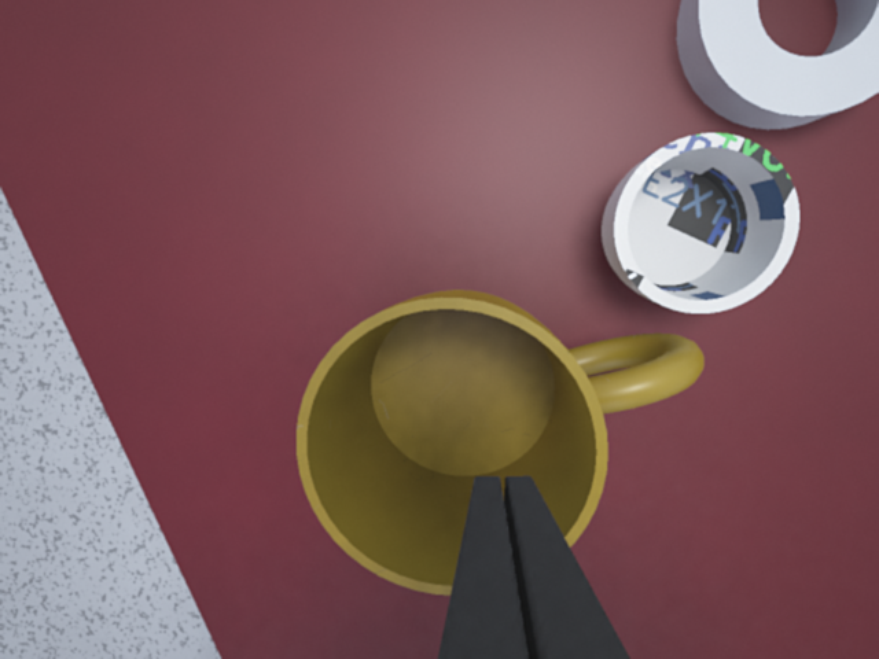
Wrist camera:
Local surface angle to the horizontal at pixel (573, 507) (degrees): 89
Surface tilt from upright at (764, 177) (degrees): 2
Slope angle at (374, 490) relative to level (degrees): 87
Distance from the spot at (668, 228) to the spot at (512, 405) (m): 0.077
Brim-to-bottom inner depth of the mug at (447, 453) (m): 0.059
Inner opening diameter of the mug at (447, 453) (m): 0.070
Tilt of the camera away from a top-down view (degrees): 11
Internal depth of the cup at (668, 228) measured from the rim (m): 0.029
